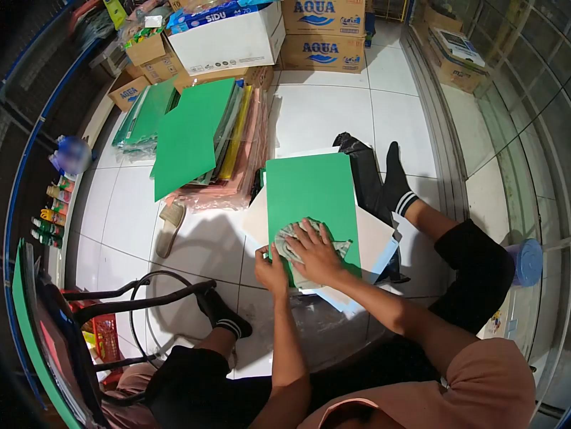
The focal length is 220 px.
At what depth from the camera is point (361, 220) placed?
1.675 ft

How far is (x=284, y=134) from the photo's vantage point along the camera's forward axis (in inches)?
29.75

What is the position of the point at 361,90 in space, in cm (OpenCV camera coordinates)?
(30.8, -51.3, 76.4)

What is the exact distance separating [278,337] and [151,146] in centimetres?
81.9

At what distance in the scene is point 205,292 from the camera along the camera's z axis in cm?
60.4

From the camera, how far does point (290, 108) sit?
78.7 centimetres

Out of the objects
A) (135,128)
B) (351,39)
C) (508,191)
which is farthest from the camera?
(135,128)

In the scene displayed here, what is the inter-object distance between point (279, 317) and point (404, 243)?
42.3cm

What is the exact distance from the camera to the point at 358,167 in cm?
62.3

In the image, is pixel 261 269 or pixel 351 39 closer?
pixel 261 269

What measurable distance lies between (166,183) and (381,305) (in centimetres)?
58.3

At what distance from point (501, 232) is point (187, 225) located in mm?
1024

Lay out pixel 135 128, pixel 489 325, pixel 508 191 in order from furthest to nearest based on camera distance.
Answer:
1. pixel 135 128
2. pixel 508 191
3. pixel 489 325

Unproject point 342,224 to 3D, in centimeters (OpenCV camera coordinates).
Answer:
(13.5, 2.6, 51.6)

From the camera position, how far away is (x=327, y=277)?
1.429 ft

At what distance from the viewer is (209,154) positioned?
1.651 ft

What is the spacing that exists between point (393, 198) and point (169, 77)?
1.095 m

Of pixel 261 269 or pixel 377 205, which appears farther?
pixel 377 205

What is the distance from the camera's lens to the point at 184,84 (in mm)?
684

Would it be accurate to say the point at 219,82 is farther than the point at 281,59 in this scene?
No

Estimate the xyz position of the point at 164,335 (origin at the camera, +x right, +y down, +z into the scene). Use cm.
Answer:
(-46.8, 45.6, 64.6)

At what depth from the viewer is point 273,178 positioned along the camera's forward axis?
579 mm

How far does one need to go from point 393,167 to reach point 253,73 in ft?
1.886
